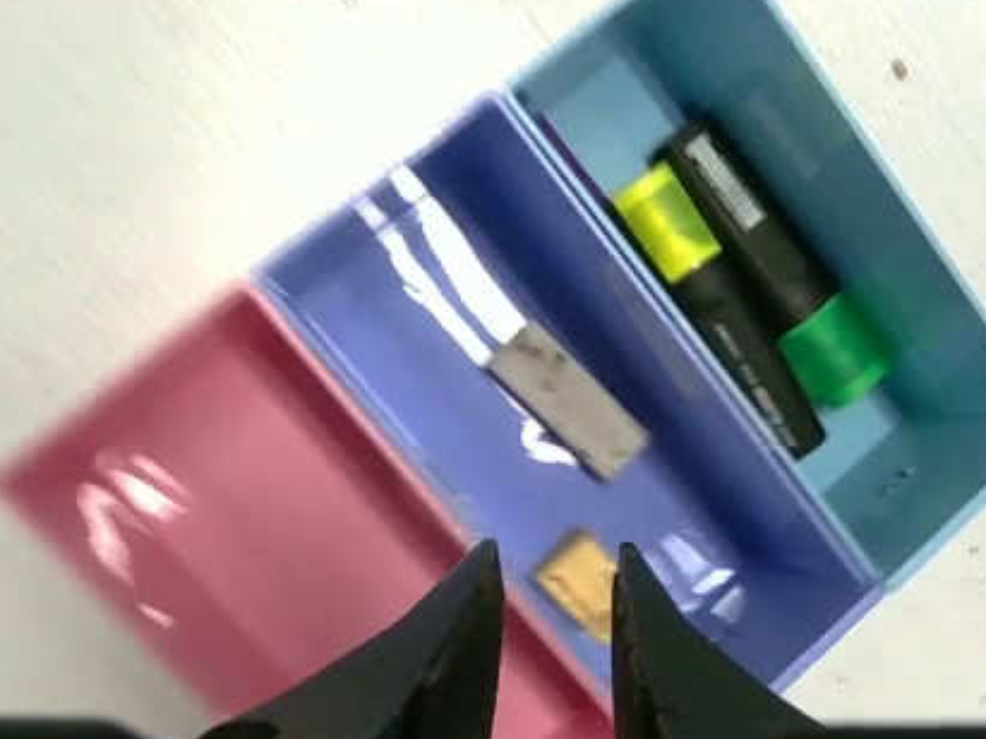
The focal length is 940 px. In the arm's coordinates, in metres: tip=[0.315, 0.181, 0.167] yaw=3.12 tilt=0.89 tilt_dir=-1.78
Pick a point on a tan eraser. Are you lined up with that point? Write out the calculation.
Tan eraser: pixel (574, 584)
Going straight down, the gripper lands at: (464, 501)
Error right in the image ≈ 0.034 m
Error up in the image ≈ -0.025 m
Image right, in the arm's axes = (cos(yaw), sin(yaw)) = (cos(3.12), sin(3.12)) = (-1.000, 0.022)
Image up, in the arm's axes = (-sin(yaw), cos(yaw)) = (-0.022, -1.000)
Move = error right × image right + error up × image up = 0.034 × (-1.000, 0.022) + (-0.025) × (-0.022, -1.000) = (-0.033, 0.026) m
New position = tip + move = (0.315, 0.181) + (-0.033, 0.026) = (0.282, 0.207) m
Length of the move = √((-0.033)² + 0.026²) = 0.042 m
Lined up (within 0.02 m)? 0.042 ≥ 0.02, so no
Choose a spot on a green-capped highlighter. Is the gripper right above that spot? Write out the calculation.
Green-capped highlighter: pixel (831, 356)
Going straight down, the gripper lands at: (464, 501)
Error right in the image ≈ 0.118 m
Error up in the image ≈ 0.049 m
Image right, in the arm's axes = (cos(yaw), sin(yaw)) = (cos(3.12), sin(3.12)) = (-1.000, 0.022)
Image up, in the arm's axes = (-sin(yaw), cos(yaw)) = (-0.022, -1.000)
Move = error right × image right + error up × image up = 0.118 × (-1.000, 0.022) + 0.049 × (-0.022, -1.000) = (-0.119, -0.046) m
New position = tip + move = (0.315, 0.181) + (-0.119, -0.046) = (0.196, 0.135) m
Length of the move = √((-0.119)² + (-0.046)²) = 0.128 m
Lined up (within 0.02 m)? 0.128 ≥ 0.02, so no
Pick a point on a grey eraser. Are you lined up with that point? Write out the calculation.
Grey eraser: pixel (567, 399)
Going straight down, the gripper lands at: (464, 501)
Error right in the image ≈ 0.030 m
Error up in the image ≈ 0.033 m
Image right, in the arm's axes = (cos(yaw), sin(yaw)) = (cos(3.12), sin(3.12)) = (-1.000, 0.022)
Image up, in the arm's axes = (-sin(yaw), cos(yaw)) = (-0.022, -1.000)
Move = error right × image right + error up × image up = 0.030 × (-1.000, 0.022) + 0.033 × (-0.022, -1.000) = (-0.031, -0.032) m
New position = tip + move = (0.315, 0.181) + (-0.031, -0.032) = (0.284, 0.149) m
Length of the move = √((-0.031)² + (-0.032)²) = 0.045 m
Lined up (within 0.02 m)? 0.045 ≥ 0.02, so no
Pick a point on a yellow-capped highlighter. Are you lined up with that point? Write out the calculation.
Yellow-capped highlighter: pixel (672, 221)
Going straight down, the gripper lands at: (464, 501)
Error right in the image ≈ 0.061 m
Error up in the image ≈ 0.087 m
Image right, in the arm's axes = (cos(yaw), sin(yaw)) = (cos(3.12), sin(3.12)) = (-1.000, 0.022)
Image up, in the arm's axes = (-sin(yaw), cos(yaw)) = (-0.022, -1.000)
Move = error right × image right + error up × image up = 0.061 × (-1.000, 0.022) + 0.087 × (-0.022, -1.000) = (-0.063, -0.086) m
New position = tip + move = (0.315, 0.181) + (-0.063, -0.086) = (0.252, 0.095) m
Length of the move = √((-0.063)² + (-0.086)²) = 0.107 m
Lined up (within 0.02 m)? 0.107 ≥ 0.02, so no
